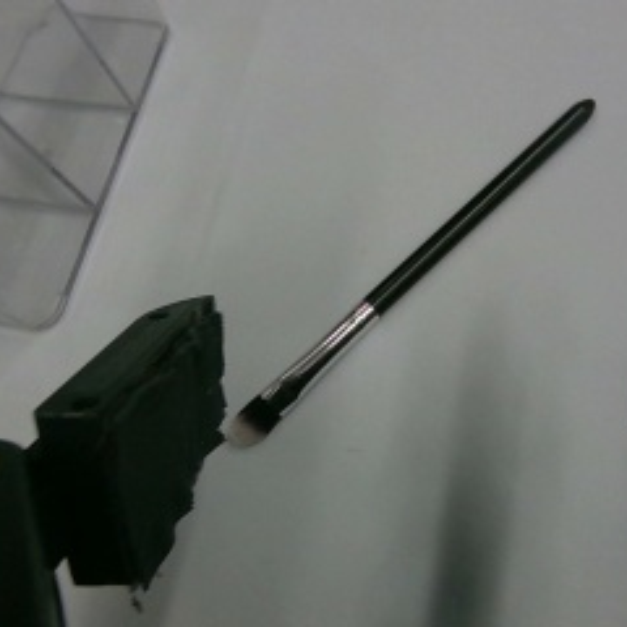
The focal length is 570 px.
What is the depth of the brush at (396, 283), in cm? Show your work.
Real size ≈ 15.6 cm
Endpoints: (233, 442), (585, 99)
Size in the image = sqrt((585 - 233)^2 + (442 - 99)^2) = 491 px
Depth = focal length * real size / size in the image = 570 * 15.6 / 491 = 18.1 cm
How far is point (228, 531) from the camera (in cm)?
15.4
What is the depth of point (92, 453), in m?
0.066
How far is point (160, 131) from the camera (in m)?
0.202
